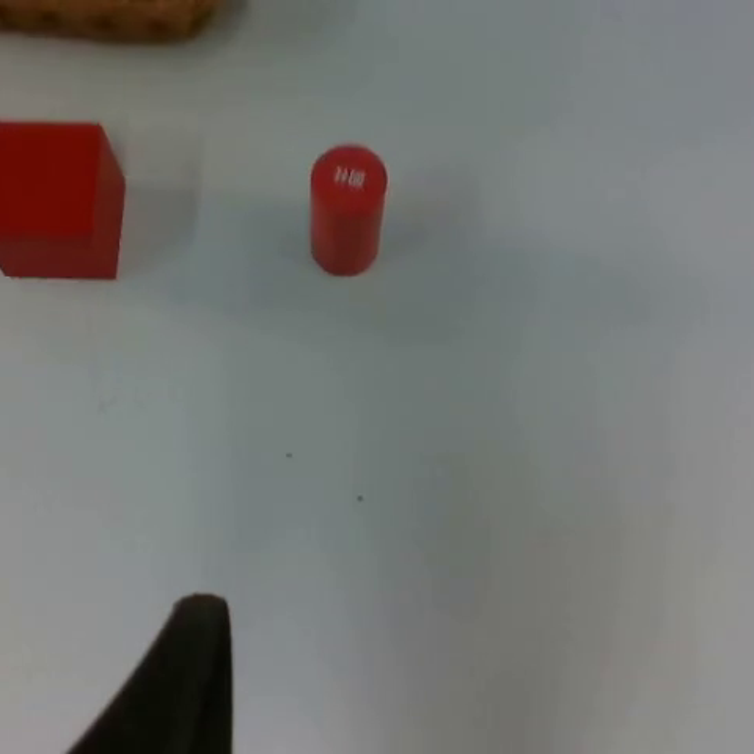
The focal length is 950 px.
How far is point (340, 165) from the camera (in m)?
0.359
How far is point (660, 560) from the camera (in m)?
0.368
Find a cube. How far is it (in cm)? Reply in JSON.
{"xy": [46, 198], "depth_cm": 37.8}
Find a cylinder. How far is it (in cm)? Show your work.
Position in the image: (347, 208)
Edge pixels: (311, 210), (384, 210)
Size in the image = 384 − 311 = 73 px
True size ≈ 2.7 cm
Distance = focal length × true size ÷ size in the image = 950 × 2.7 ÷ 73 = 35.1 cm
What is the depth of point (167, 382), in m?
0.402
